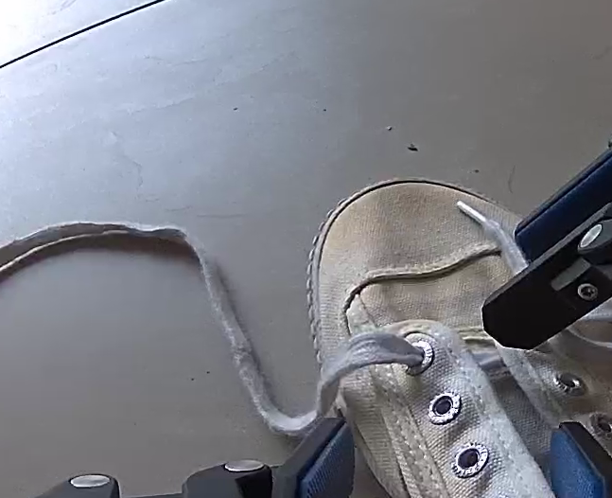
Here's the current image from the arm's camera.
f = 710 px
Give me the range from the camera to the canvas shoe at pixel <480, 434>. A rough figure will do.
159 mm.
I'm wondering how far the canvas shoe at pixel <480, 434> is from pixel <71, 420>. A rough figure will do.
165 mm.
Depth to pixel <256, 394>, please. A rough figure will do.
244 mm.
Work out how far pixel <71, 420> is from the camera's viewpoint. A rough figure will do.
256 mm.
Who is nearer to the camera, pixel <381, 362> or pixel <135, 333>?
Pixel <381, 362>.
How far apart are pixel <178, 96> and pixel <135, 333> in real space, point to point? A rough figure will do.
143 mm.
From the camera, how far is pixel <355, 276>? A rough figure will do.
217 mm.
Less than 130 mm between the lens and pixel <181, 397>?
No.
